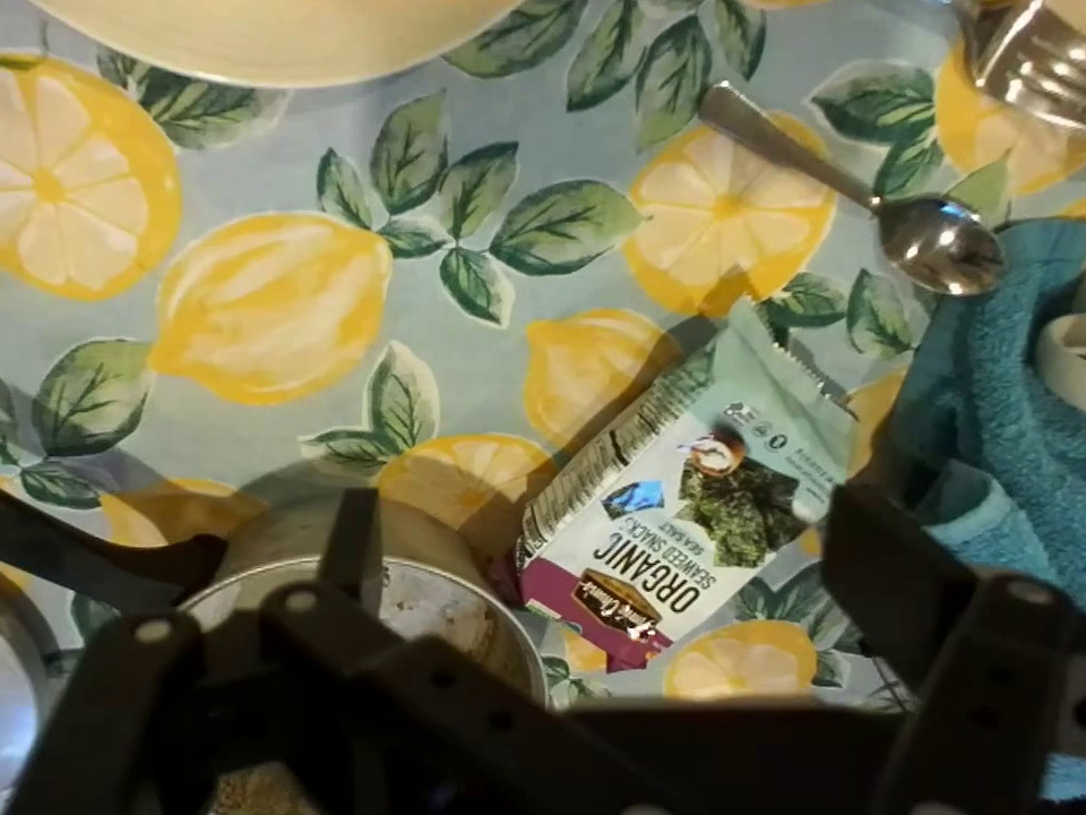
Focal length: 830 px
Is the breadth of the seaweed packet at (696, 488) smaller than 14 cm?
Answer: yes
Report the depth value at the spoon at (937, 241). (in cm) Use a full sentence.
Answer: The estimated depth of the spoon at (937, 241) from the camera is 29.3 cm.
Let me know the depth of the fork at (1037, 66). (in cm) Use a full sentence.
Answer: In camera coordinates, the fork at (1037, 66) has a depth of 27.9 cm.
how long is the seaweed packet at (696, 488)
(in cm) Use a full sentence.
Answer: In real life, the seaweed packet at (696, 488) is about 13.6 cm long.
